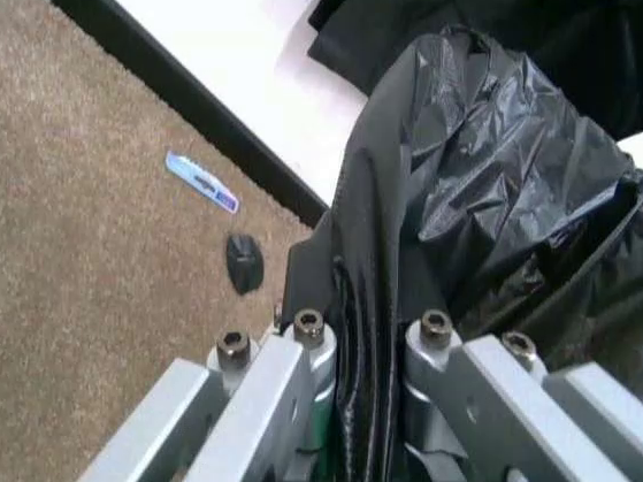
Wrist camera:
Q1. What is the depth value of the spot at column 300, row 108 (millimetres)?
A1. 481 millimetres.

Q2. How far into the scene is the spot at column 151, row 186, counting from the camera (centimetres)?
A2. 42.9 centimetres.

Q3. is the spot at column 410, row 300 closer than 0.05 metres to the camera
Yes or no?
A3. No.

